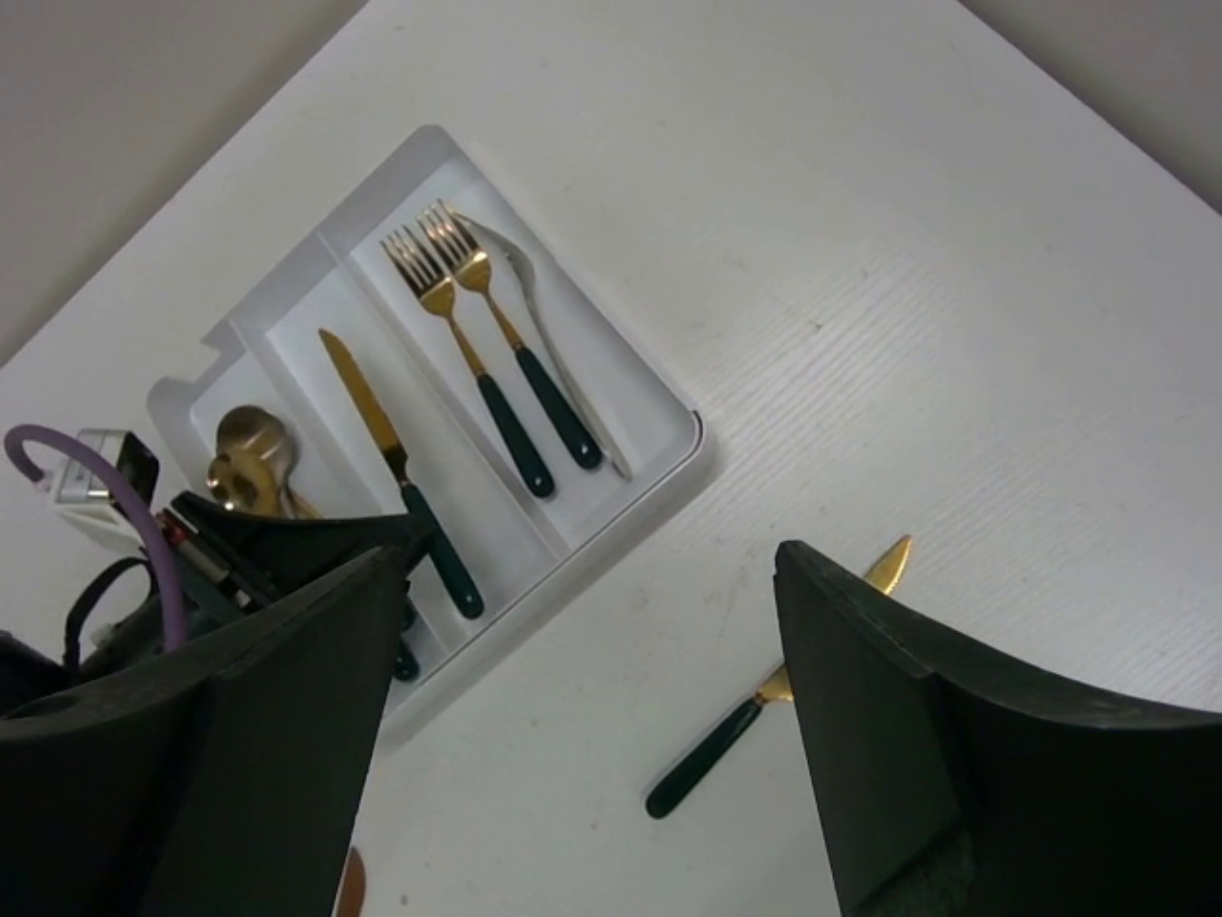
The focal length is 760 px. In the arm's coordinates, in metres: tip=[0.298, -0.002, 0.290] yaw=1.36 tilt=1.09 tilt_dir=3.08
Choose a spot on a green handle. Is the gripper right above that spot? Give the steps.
Green handle: pixel (537, 478)
Spot straight below the gripper: (751, 590)
Offset right in the picture: about -0.114 m
Offset up in the picture: about 0.065 m
Picture right, in the arm's axes = (cos(yaw), sin(yaw)) = (cos(1.36), sin(1.36)) = (0.209, 0.978)
Picture up, in the arm's axes = (-sin(yaw), cos(yaw)) = (-0.978, 0.209)
Move = offset right * picture right + offset up * picture up = -0.114 * (0.209, 0.978) + 0.065 * (-0.978, 0.209) = (-0.087, -0.098) m
Goal = tip + move = (0.298, -0.002) + (-0.087, -0.098) = (0.211, -0.100) m
Length of the move = sqrt((-0.087)^2 + (-0.098)^2) = 0.131 m
Lined up (within 0.02 m)? 0.131 >= 0.02, so no
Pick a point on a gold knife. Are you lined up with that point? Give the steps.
Gold knife: pixel (451, 572)
Spot straight below the gripper: (751, 590)
Offset right in the picture: about -0.160 m
Offset up in the picture: about 0.013 m
Picture right, in the arm's axes = (cos(yaw), sin(yaw)) = (cos(1.36), sin(1.36)) = (0.209, 0.978)
Picture up, in the arm's axes = (-sin(yaw), cos(yaw)) = (-0.978, 0.209)
Move = offset right * picture right + offset up * picture up = -0.160 * (0.209, 0.978) + 0.013 * (-0.978, 0.209) = (-0.046, -0.154) m
Goal = tip + move = (0.298, -0.002) + (-0.046, -0.154) = (0.252, -0.156) m
Length of the move = sqrt((-0.046)^2 + (-0.154)^2) = 0.161 m
Lined up (within 0.02 m)? 0.161 >= 0.02, so no
